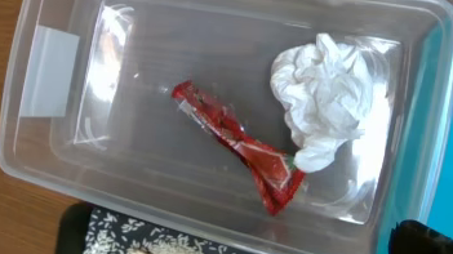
> Please estimate the fingertips' distance from the red wrapper at 276,177. No need to be exact. Write numbers in words.
two hundred seventy-one millimetres
